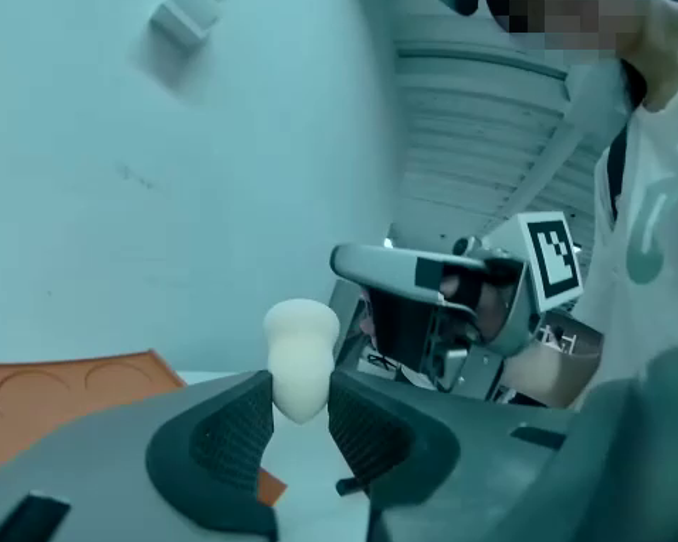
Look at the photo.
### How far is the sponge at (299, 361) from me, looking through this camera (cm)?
About 10.4 cm

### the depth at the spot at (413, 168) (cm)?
About 240.4 cm

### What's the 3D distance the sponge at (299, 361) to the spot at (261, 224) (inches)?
About 17.4 in

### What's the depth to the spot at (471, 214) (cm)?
About 276.8 cm

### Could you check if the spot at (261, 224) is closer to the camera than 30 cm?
No

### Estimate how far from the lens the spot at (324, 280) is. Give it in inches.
About 36.9 in

